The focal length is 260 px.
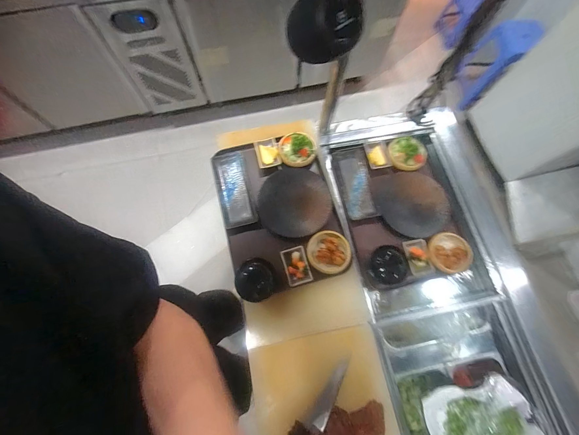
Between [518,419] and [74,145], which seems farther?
[74,145]

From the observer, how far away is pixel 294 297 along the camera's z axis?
2.422ft

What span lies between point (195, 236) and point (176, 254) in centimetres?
14.2

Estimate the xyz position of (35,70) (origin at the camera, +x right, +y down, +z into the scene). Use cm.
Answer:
(-123.5, -71.4, 124.8)

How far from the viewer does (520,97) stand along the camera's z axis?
1414 mm

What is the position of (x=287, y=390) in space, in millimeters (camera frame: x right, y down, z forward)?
(-4, 388, 575)

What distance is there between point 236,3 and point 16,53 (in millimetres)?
1035

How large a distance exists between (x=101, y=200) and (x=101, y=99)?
574 mm

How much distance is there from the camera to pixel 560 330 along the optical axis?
1426 millimetres

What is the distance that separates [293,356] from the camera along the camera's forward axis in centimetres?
60.9

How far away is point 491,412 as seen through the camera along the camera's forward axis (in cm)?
57.5

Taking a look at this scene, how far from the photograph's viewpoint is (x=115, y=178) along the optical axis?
1.592m

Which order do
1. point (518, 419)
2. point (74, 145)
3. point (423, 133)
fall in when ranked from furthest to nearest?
point (74, 145)
point (423, 133)
point (518, 419)

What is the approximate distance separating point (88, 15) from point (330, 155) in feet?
3.978

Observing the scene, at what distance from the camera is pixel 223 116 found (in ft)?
5.673

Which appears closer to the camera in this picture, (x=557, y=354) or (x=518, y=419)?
(x=518, y=419)

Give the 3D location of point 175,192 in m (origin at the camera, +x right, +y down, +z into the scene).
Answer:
(-0.722, -0.157, 1.633)

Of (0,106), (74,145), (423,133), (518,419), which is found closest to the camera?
(518,419)

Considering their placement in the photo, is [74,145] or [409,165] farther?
[74,145]

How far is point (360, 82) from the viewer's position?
5.793 ft

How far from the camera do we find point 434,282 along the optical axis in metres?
0.706

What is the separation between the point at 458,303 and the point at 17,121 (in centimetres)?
217.2

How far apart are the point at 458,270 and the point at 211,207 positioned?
129.9 cm
